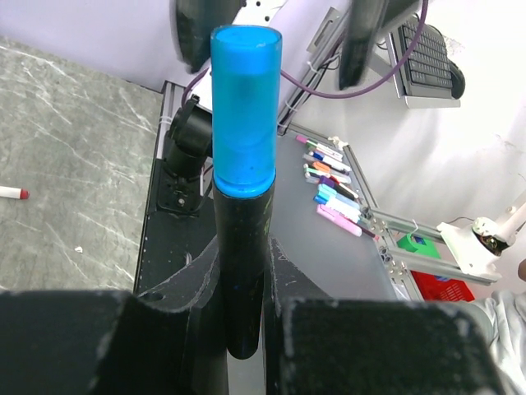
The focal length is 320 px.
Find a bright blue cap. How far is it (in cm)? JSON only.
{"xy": [245, 51], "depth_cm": 6.3}
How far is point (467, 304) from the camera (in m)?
0.896
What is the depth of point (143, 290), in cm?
41.1
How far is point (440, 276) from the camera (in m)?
0.796
